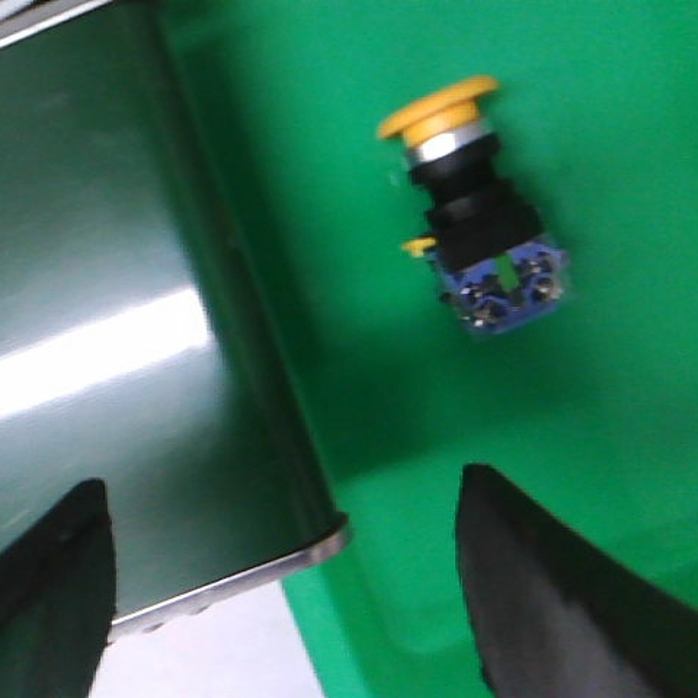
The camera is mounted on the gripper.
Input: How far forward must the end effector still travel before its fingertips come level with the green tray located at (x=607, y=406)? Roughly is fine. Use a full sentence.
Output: The fingertips would come level with the green tray located at (x=607, y=406) after a forward move of 0.13 m.
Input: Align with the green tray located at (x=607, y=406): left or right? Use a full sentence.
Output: In the photo, the green tray located at (x=607, y=406) is found to the right of the gripper.
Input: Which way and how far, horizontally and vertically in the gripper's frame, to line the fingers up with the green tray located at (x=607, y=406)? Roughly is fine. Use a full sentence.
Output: Move the gripper 0.11 m to the right and 0.04 m down.
